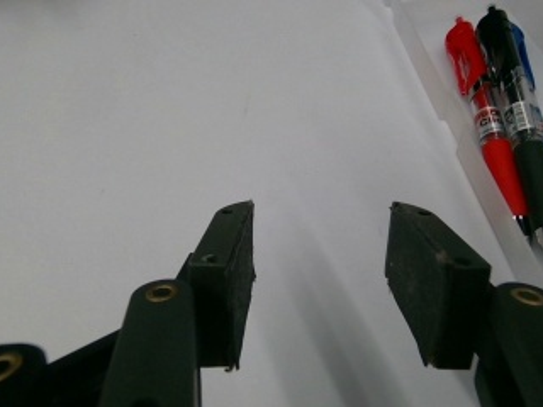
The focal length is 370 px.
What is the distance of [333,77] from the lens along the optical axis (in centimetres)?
21.6

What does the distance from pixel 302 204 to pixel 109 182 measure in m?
0.110

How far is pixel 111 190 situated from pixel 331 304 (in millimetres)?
133

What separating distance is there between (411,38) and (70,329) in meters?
0.234

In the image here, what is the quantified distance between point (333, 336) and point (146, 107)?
0.576 feet

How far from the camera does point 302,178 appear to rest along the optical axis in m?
0.184

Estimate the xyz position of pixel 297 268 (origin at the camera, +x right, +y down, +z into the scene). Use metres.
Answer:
(0.012, 0.029, 0.162)

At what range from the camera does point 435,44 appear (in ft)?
0.700

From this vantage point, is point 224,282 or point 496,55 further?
point 496,55

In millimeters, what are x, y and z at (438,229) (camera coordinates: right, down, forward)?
(38, 6, 82)

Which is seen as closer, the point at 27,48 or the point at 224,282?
the point at 224,282

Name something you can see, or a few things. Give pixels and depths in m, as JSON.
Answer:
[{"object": "pens", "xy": [520, 144], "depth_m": 0.152}]

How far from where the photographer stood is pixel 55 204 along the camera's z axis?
207 millimetres

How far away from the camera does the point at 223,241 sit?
82 mm

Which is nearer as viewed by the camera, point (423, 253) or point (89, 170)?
point (423, 253)

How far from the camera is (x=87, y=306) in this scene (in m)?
0.172

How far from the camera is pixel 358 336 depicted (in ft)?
0.469

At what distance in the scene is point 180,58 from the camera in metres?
0.251
